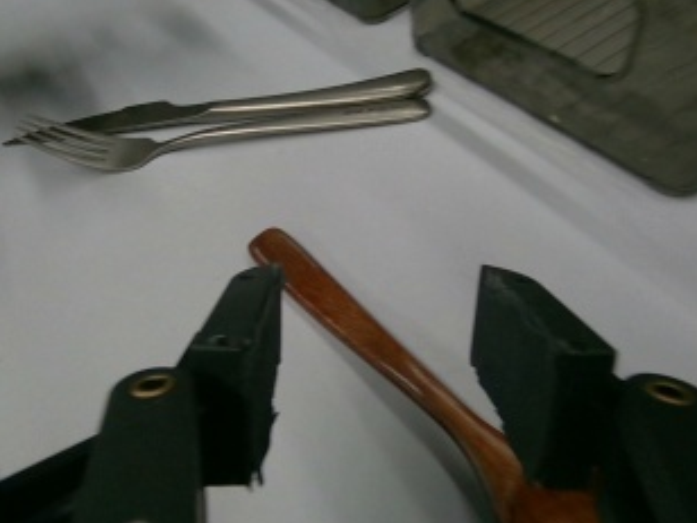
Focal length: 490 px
Which is nearest the camera out of the spot at 50,28 and the spoon near 304,270?
A) the spot at 50,28
B) the spoon near 304,270
B) the spoon near 304,270

Can you estimate how far the spot at 458,460 is from the spoon near 304,270?
A) 12.2 cm
B) 3.3 cm
C) 7.9 cm
D) 5.1 cm
C) 7.9 cm

Which one is more in the foreground, the spot at 695,238 or the spot at 458,460?
A) the spot at 695,238
B) the spot at 458,460
B) the spot at 458,460

How far apart, point to point, are the spot at 50,28 and the spot at 419,302?
A) 35.0 cm
B) 19.7 cm
A) 35.0 cm

Checking: how far is the spot at 376,132 from the spot at 695,238?
A) 5.9 cm
B) 12.5 cm
C) 8.6 cm
B) 12.5 cm

